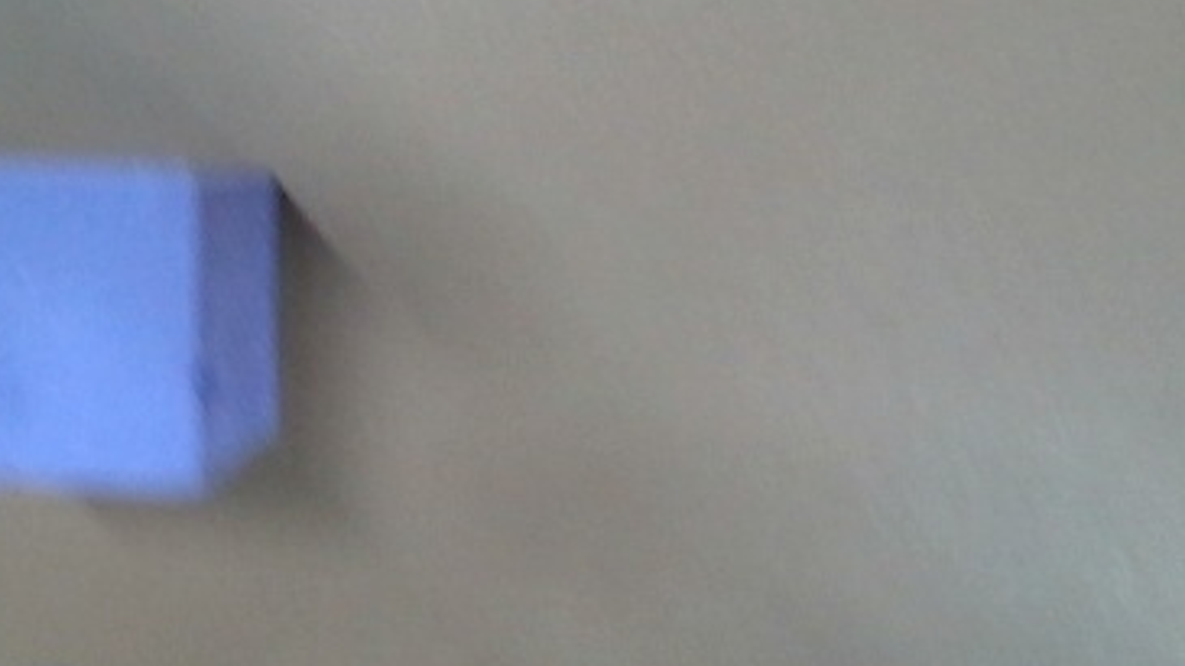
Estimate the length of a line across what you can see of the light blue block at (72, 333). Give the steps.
Actual size: about 6.0 cm
Opposite edges: (67, 492), (79, 164)
Apparent size = sqrt((79 - 67)^2 + (492 - 164)^2) = 328 px
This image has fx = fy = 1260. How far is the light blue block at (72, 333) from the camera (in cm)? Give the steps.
Depth = focal length * actual size / apparent size = 1260 * 6.0 / 328 = 23.0 cm
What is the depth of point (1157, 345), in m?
0.281
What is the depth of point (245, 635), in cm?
29.4
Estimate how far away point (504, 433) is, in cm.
28.8
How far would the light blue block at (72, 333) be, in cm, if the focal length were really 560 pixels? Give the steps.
Depth = focal length * actual size / apparent size = 560 * 6.0 / 328 = 10.2 cm
